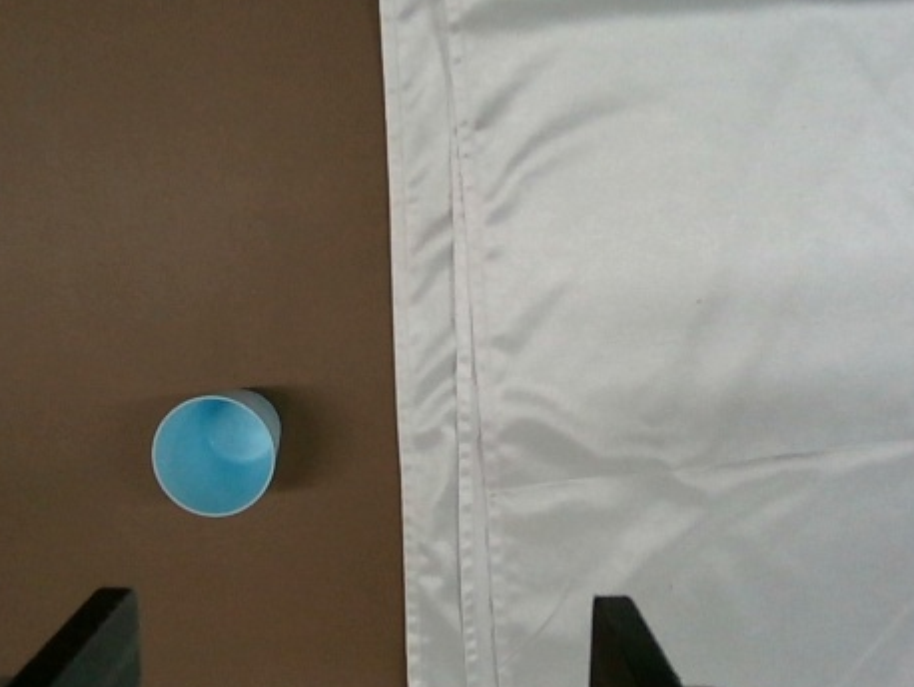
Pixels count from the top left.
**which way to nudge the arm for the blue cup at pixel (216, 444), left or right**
Left

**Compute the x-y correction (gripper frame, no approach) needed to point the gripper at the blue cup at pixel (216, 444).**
Left by 13.4 cm, down by 4.9 cm

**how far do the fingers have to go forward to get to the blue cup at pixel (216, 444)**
Around 39.2 cm

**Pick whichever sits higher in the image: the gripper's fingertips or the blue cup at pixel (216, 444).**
The blue cup at pixel (216, 444)

